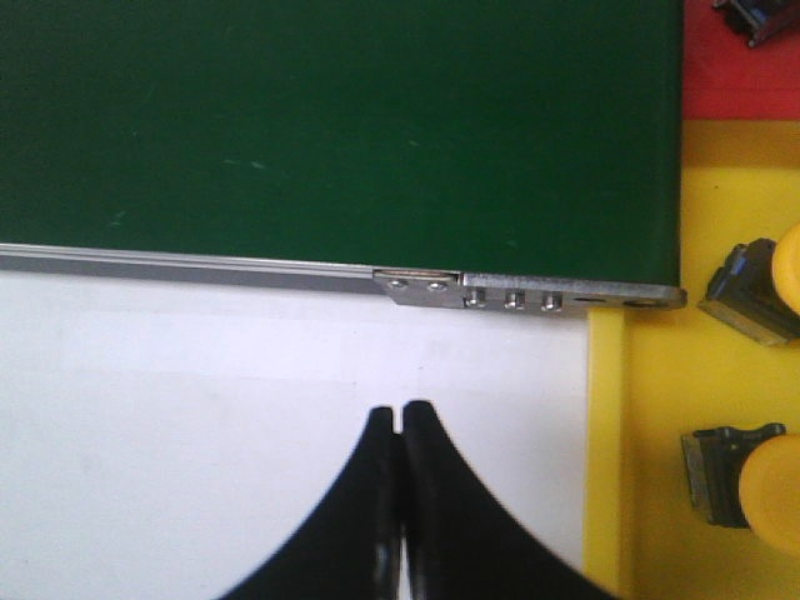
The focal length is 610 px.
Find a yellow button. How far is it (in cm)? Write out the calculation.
Location: (770, 471)
Endpoints: (769, 440), (769, 543)
Apparent size = 543 - 440 = 103 px
Real size ≈ 3.2 cm
Distance = focal length * real size / apparent size = 610 * 3.2 / 103 = 19.0 cm
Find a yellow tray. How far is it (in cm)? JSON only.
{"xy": [673, 374], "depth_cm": 27.6}
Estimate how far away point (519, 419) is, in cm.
28.3
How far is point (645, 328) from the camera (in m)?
0.281
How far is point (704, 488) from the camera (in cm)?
24.6
